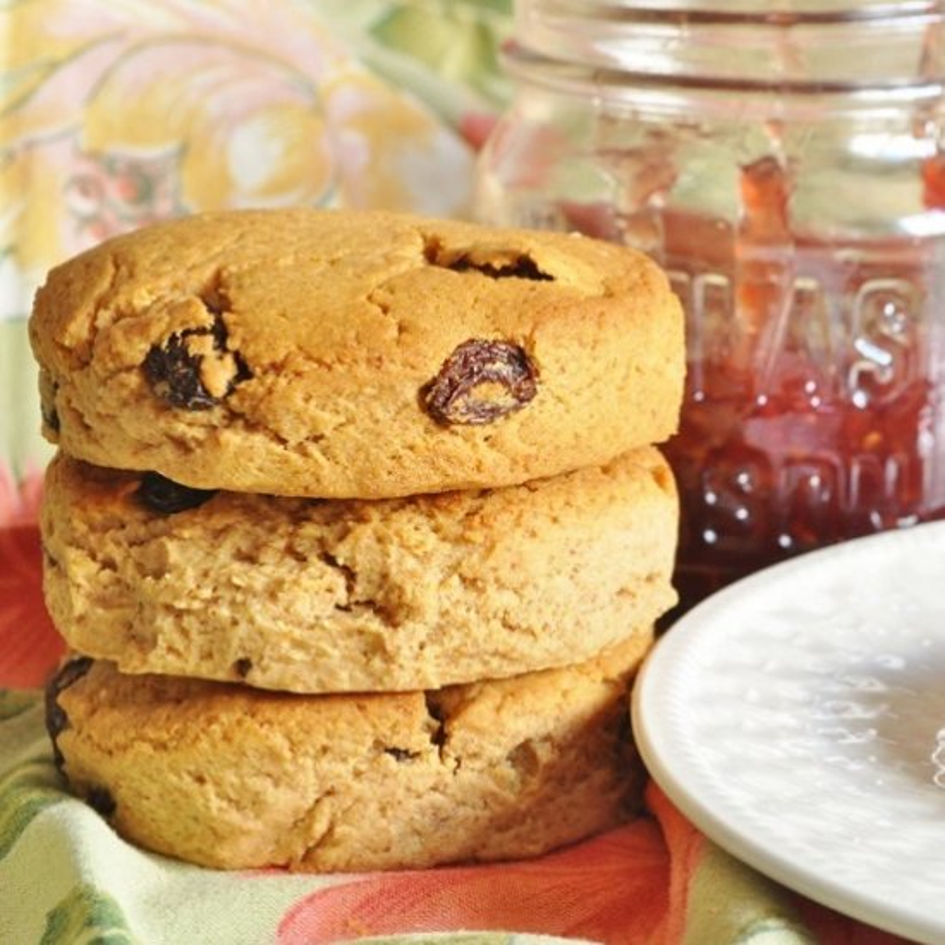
### Looking at this photo, what's the depth of the dark raisin at (481, 384) in mm? Roughly is fine.
294

### I'm wondering how far the stack of scone at (356, 535) is from the dark raisin at (481, 384). [mm] Roughly is fine.
20

### Please determine how far apart the spot at pixel (554, 705) and the spot at pixel (914, 741) are. [mm] Roughly is fine.
39

